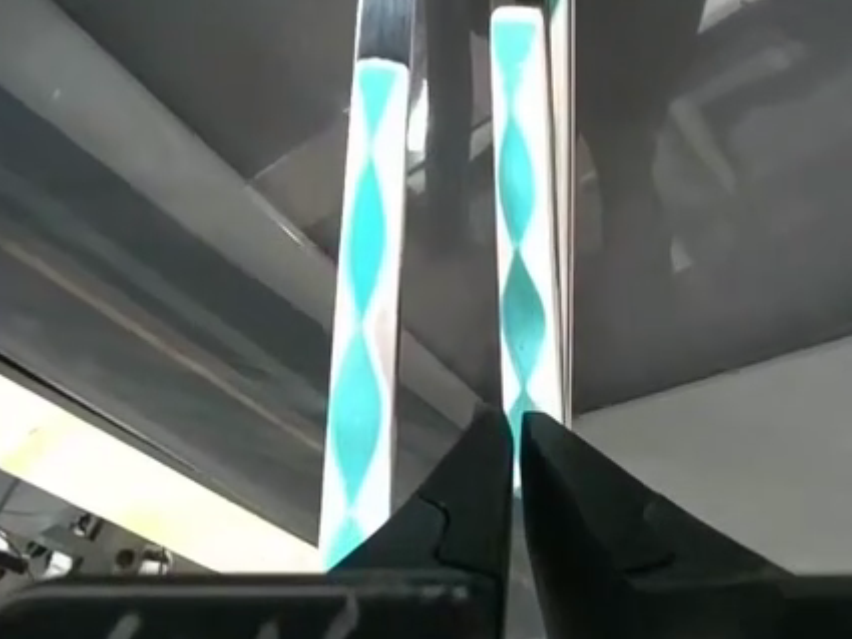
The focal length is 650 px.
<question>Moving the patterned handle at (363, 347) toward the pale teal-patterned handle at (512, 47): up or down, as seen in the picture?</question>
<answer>up</answer>
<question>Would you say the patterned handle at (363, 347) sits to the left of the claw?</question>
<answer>yep</answer>
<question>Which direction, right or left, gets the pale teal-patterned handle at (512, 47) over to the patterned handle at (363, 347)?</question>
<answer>left</answer>
